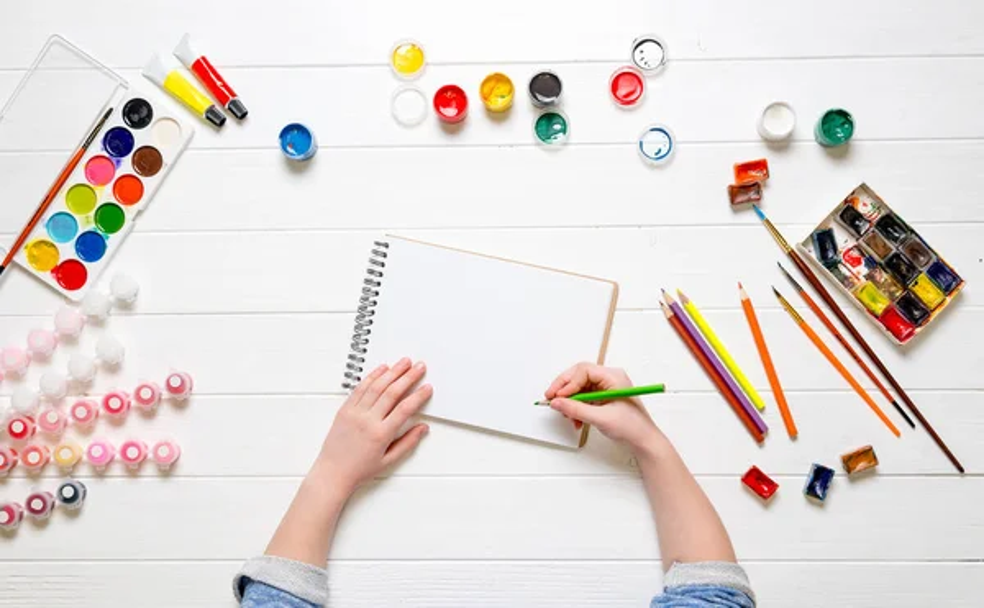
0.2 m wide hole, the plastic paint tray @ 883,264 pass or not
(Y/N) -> Y
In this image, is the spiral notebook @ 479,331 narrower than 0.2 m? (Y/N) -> Y
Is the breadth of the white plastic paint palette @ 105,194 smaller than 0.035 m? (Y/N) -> N
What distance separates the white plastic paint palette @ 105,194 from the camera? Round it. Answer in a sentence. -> The camera is separated from the white plastic paint palette @ 105,194 by 1.3 m.
